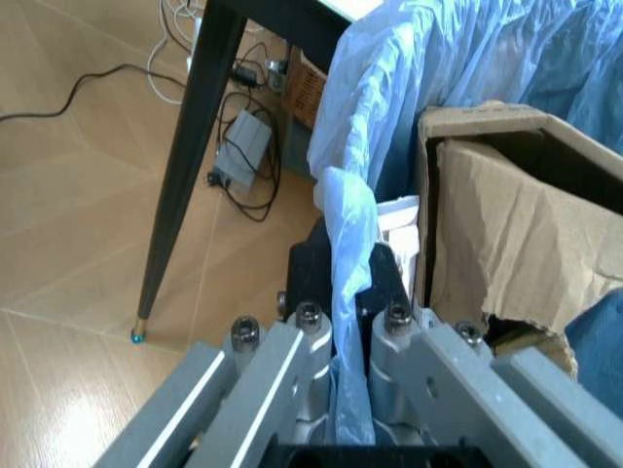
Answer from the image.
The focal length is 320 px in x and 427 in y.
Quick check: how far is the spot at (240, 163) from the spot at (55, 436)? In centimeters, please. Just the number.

73

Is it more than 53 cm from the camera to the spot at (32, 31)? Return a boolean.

True

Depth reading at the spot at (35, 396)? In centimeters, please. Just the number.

67

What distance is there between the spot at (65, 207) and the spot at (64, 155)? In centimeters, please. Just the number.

13

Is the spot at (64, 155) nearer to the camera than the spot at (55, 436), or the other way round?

spot at (55, 436)

